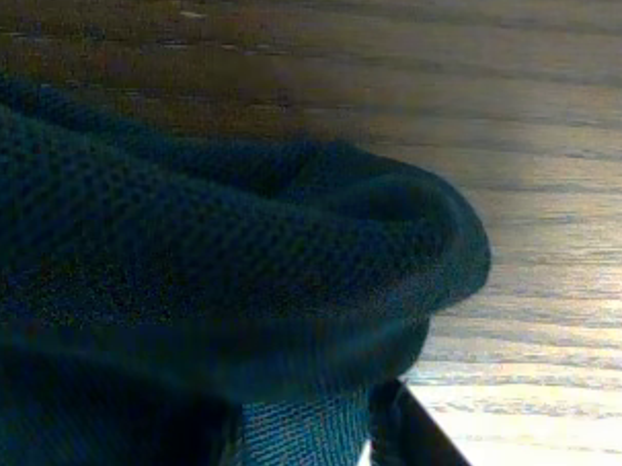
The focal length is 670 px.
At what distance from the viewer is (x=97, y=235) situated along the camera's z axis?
0.067 m

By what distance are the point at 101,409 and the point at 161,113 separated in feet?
0.132

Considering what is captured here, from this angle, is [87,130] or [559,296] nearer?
[87,130]

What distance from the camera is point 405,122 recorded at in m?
0.086

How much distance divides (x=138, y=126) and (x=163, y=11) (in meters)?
0.014

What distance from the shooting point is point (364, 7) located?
0.079 meters

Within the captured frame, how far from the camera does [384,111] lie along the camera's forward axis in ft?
0.278

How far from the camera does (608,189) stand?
0.308 ft

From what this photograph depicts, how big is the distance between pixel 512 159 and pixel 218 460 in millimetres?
53

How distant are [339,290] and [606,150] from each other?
0.044 m

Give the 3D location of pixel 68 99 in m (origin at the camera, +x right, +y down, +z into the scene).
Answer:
(-0.029, -0.016, 0.079)

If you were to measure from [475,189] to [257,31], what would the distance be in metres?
0.036

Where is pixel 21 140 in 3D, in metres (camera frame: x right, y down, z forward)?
(-0.028, -0.009, 0.064)

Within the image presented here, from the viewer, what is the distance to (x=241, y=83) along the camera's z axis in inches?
3.18

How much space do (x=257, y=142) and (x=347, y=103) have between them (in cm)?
1.2

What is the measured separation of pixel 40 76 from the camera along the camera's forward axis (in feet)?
0.254

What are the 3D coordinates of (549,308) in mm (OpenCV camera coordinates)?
(36, 11, 101)

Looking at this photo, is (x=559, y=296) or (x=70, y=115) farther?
(x=559, y=296)

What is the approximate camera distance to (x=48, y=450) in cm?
9.1

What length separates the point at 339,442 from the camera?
0.294ft

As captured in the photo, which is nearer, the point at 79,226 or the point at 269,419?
the point at 79,226
